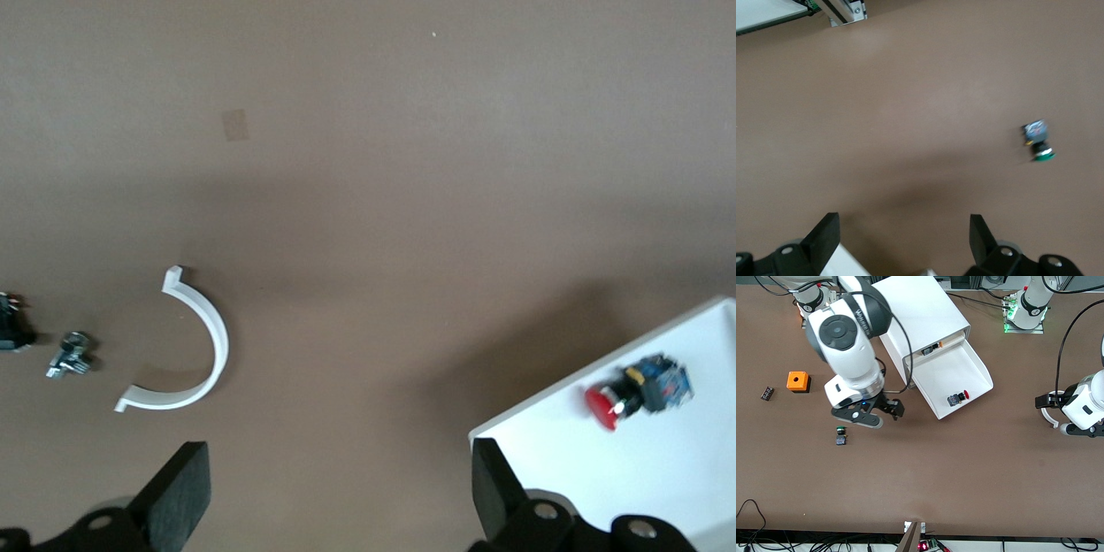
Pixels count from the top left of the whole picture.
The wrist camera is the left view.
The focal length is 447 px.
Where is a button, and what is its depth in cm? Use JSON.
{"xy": [635, 395], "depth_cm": 39.4}
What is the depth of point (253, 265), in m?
0.497
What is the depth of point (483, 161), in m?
0.469
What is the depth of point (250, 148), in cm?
45.8
